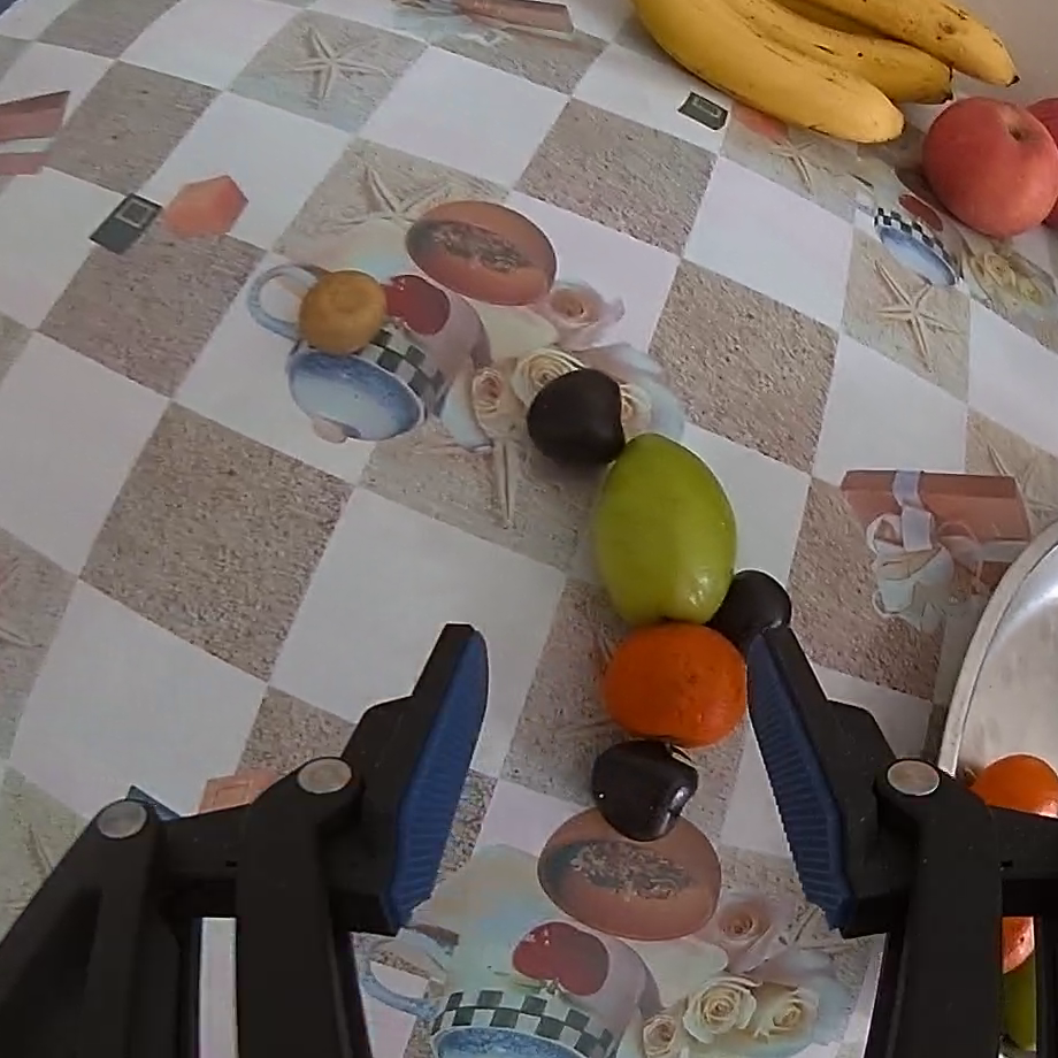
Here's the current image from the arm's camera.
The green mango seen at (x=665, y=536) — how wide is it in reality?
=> 1.5 inches
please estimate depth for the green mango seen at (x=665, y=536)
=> 7.0 inches
